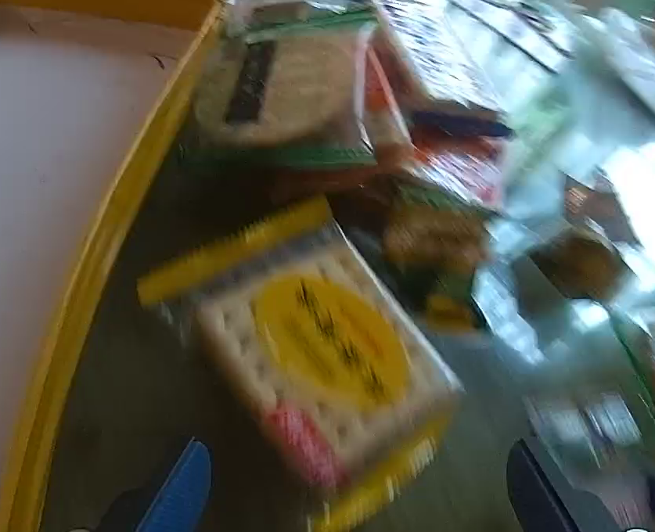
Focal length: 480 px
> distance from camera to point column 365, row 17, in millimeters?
219 mm
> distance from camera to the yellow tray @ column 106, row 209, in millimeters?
125 mm
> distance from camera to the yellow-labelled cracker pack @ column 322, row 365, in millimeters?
143 mm
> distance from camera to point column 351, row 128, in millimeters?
181 mm
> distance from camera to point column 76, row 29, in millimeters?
220 mm
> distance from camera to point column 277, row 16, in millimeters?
253 mm
